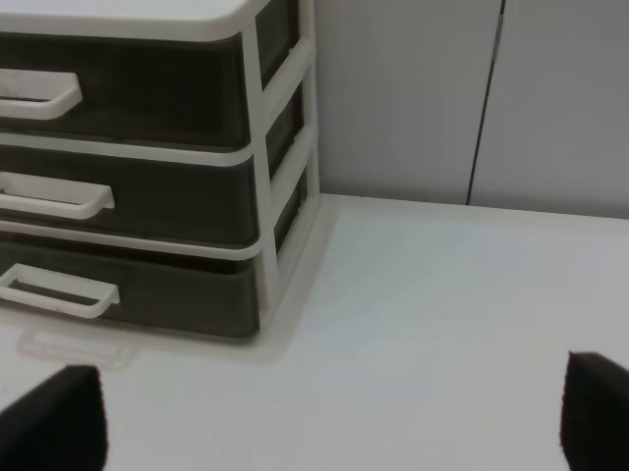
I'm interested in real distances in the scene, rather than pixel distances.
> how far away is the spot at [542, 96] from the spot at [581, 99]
about 0.038 m
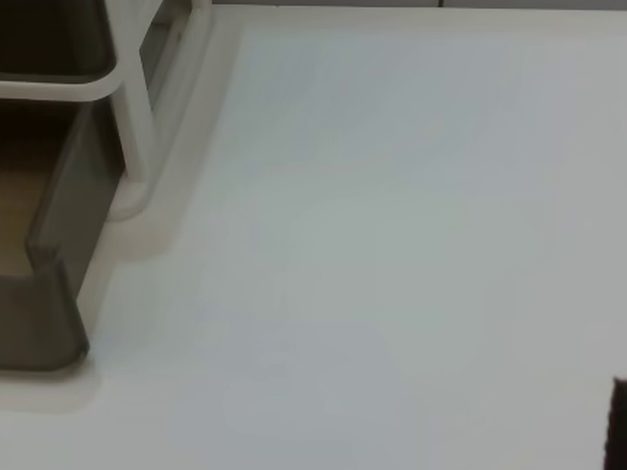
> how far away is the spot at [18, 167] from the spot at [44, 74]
about 0.098 m
